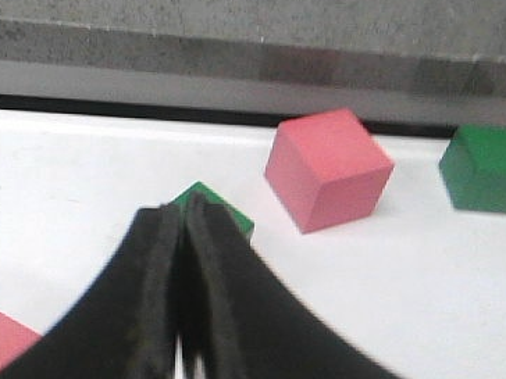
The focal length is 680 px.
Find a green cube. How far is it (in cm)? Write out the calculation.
Position in the image: (490, 171)
Opposite edges: (486, 210), (493, 128)
Size in the image = sqrt((493 - 486)^2 + (210 - 128)^2) = 82 px
True size ≈ 6.2 cm
Distance = focal length * true size / size in the image = 680 * 6.2 / 82 = 51.4 cm
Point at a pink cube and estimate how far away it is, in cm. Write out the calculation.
Position in the image: (328, 171)
Opposite edges: (270, 183), (384, 152)
Size in the image = sqrt((384 - 270)^2 + (183 - 152)^2) = 118 px
True size ≈ 8.7 cm
Distance = focal length * true size / size in the image = 680 * 8.7 / 118 = 50.1 cm
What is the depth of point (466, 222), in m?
0.52
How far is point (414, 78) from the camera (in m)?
0.53
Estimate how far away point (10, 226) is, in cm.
47.2
